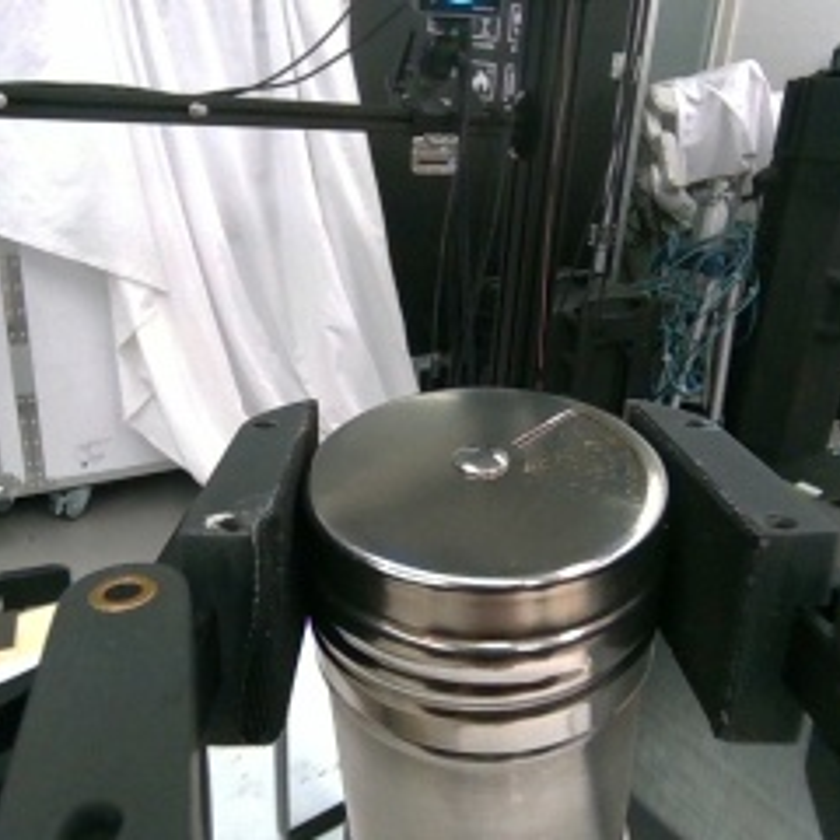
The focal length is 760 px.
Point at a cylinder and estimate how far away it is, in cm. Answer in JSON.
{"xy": [488, 491], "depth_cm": 8.2}
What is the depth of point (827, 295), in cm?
215.5
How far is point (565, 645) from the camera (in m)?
0.072
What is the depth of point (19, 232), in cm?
159.8
